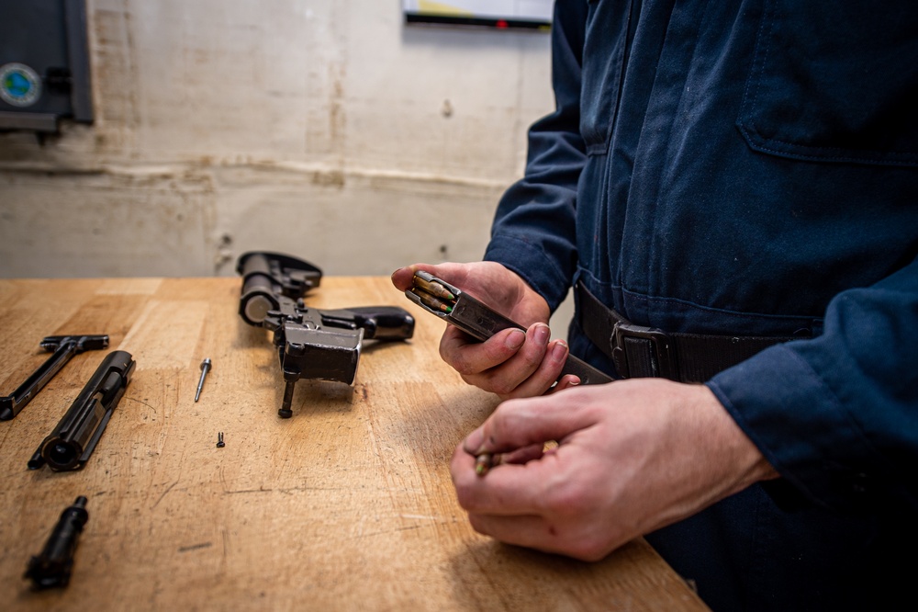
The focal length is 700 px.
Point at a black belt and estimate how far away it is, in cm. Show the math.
Location: (662, 345)
Edge pixels: (577, 322), (794, 338)
Size in pixels = sqrt((794 - 577)^2 + (338 - 322)^2) = 218 px
Physical size: about 17.9 cm
Depth = focal length * physical size / size in pixels = 700 * 17.9 / 218 = 57.5 cm
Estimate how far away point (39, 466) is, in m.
0.504
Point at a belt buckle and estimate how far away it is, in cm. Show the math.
Location: (654, 351)
Edge pixels: (612, 335), (675, 364)
Size in pixels = sqrt((675 - 612)^2 + (364 - 335)^2) = 69 px
Physical size: about 5.7 cm
Depth = focal length * physical size / size in pixels = 700 * 5.7 / 69 = 57.8 cm
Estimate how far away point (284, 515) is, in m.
0.459
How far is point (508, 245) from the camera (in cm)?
72.7
